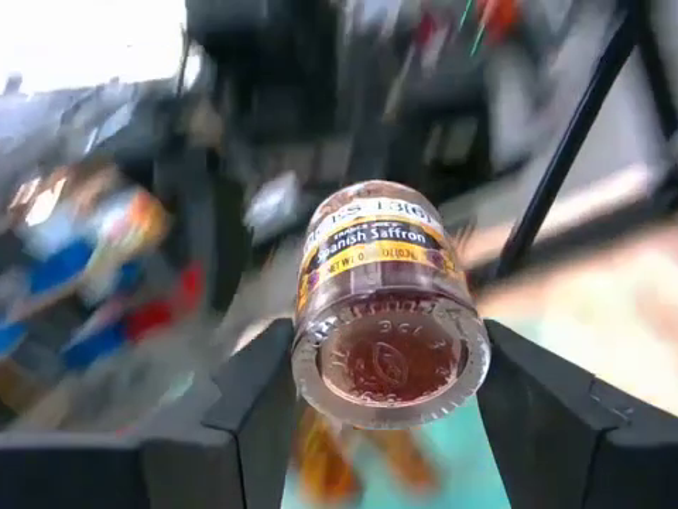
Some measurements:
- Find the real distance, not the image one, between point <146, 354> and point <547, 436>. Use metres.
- I'd say 4.162 m.
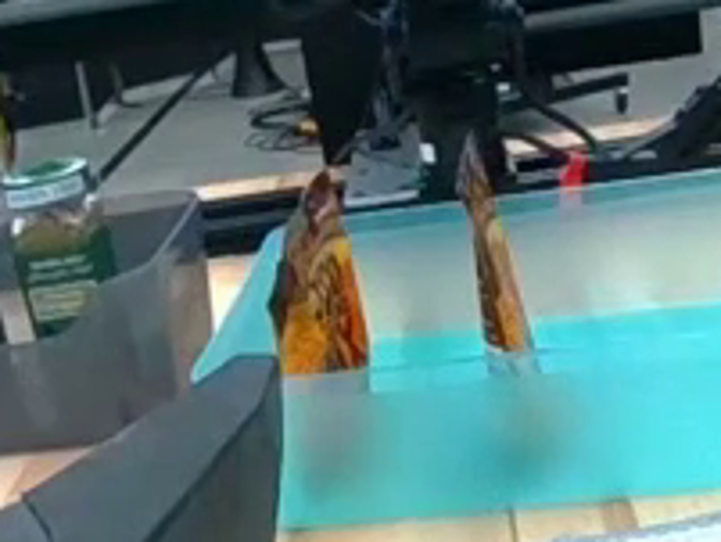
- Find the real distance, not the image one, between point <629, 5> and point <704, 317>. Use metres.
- I'd say 0.558 m.
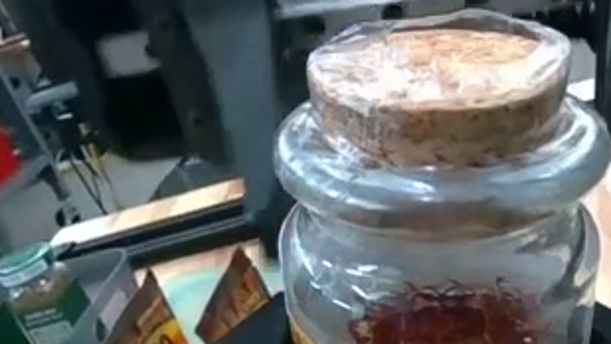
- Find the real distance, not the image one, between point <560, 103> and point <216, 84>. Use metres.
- I'd say 0.075 m.
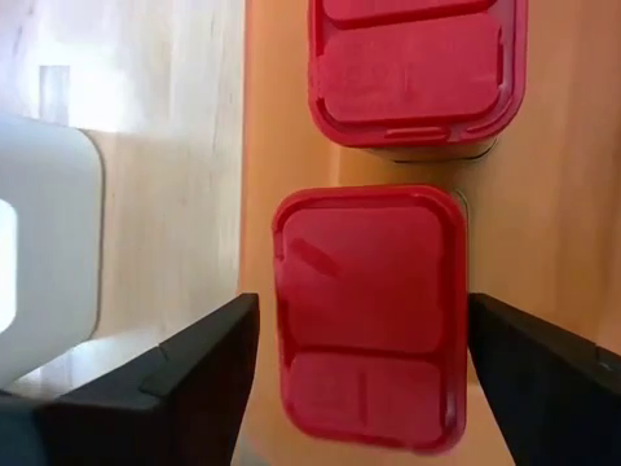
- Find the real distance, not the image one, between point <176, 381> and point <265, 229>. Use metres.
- I'd say 0.141 m.
